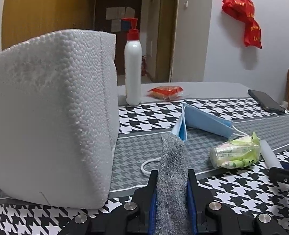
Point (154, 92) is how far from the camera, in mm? 419mm
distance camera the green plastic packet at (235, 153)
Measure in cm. 18.1cm
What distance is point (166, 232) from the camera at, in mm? 79mm
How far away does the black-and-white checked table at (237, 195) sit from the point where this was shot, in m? 0.153m
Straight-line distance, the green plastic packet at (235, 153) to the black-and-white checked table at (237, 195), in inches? 2.1in
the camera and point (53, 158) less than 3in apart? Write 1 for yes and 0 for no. 0
